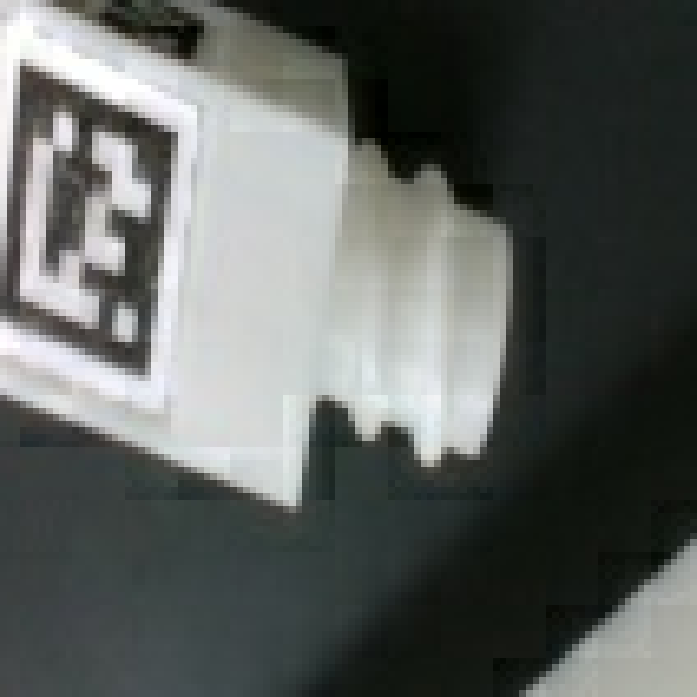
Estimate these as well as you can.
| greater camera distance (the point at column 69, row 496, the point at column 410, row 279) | The point at column 69, row 496 |
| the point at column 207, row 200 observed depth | 13.6 cm |
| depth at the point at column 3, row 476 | 17.1 cm |
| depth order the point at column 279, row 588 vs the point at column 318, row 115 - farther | The point at column 279, row 588 |
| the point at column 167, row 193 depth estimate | 13.6 cm |
